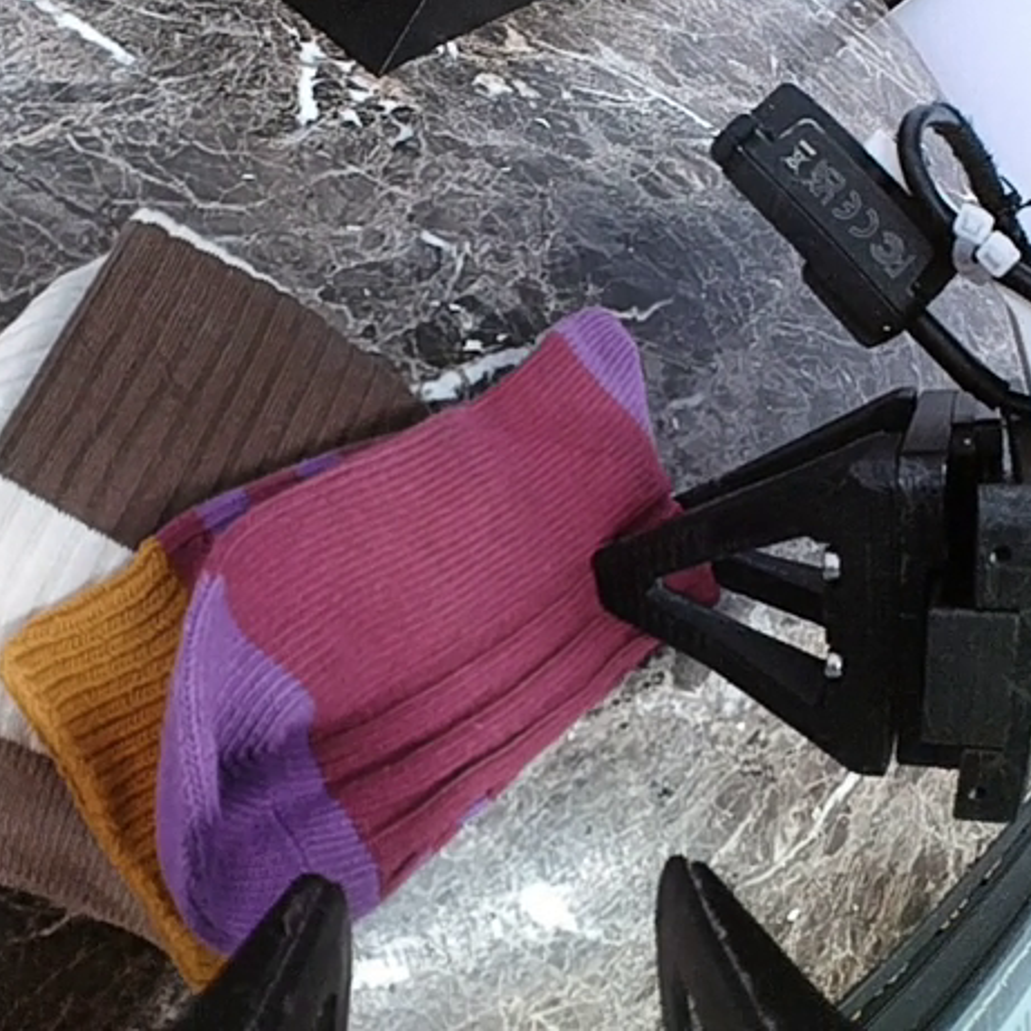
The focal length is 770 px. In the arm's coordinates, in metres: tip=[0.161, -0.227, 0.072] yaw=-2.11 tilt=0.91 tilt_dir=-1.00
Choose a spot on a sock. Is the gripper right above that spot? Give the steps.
Sock: at (399, 634)
Going straight down, the gripper lands at: (365, 861)
Gap right in the image ≈ 0.004 m
Gap up in the image ≈ 0.043 m
Image right, in the arm's axes = (cos(yaw), sin(yaw)) = (cos(-2.11), sin(-2.11)) = (-0.513, -0.858)
Image up, in the arm's axes = (-sin(yaw), cos(yaw)) = (0.858, -0.513)
Move = gap right × image right + gap up × image up = 0.004 × (-0.513, -0.858) + 0.043 × (0.858, -0.513) = (0.035, -0.025) m
Target = tip + move = (0.161, -0.227) + (0.035, -0.025) = (0.196, -0.252) m
Length of the move = √(0.035² + (-0.025)²) = 0.043 m
Lined up (within 0.02 m)? 0.043 ≥ 0.02, so no
